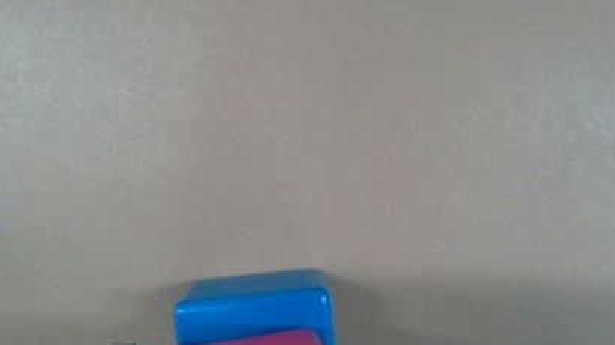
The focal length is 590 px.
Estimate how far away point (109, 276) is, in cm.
22.9
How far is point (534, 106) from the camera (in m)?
0.231
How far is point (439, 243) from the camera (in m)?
0.230
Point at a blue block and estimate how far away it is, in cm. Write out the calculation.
Pixel: (237, 306)
Opposite edges: (175, 325), (332, 325)
Size in the image = 332 - 175 = 157 px
Physical size: about 4.9 cm
Distance = focal length * physical size / size in the image = 590 * 4.9 / 157 = 18.4 cm
